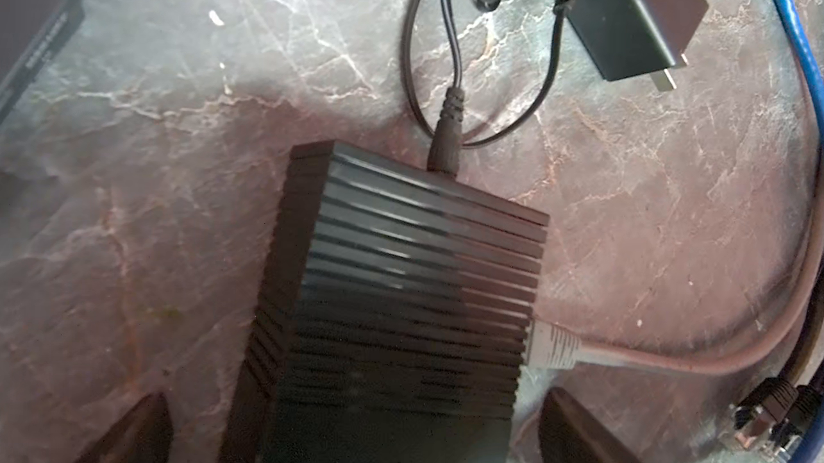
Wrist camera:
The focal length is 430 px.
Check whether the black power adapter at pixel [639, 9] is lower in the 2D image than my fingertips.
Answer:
No.
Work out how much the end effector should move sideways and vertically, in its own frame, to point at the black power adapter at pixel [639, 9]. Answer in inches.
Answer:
Right: 3.8 inches, up: 2.7 inches.
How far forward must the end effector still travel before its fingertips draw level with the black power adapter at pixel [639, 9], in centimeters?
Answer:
8.7 centimeters.
